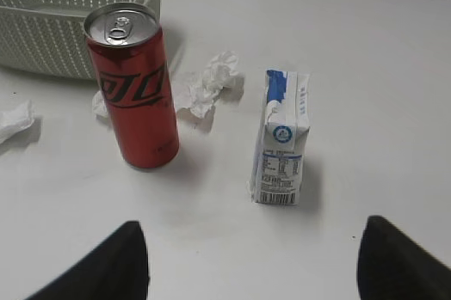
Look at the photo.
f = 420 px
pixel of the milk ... column 281, row 139
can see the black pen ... no
